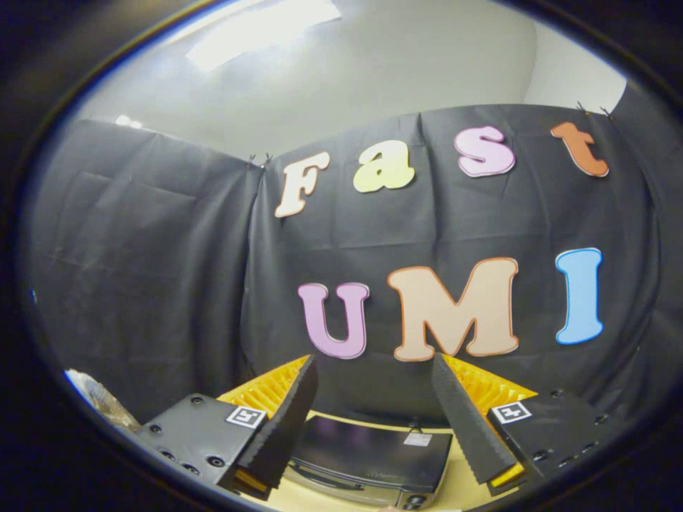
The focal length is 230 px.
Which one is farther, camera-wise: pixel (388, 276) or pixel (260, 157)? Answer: Pixel (260, 157), I'd say.
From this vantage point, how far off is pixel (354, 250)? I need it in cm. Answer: Somewhere near 78.1 centimetres.
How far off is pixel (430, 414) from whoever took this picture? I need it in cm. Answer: Looks like 53.3 centimetres.
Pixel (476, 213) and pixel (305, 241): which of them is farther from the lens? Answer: Pixel (305, 241) lies farther out.
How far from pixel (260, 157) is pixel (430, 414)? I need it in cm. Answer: Somewhere around 172.9 centimetres.
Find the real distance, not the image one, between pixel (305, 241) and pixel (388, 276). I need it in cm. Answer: Close to 38.3 centimetres.
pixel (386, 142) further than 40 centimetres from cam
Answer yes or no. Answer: yes
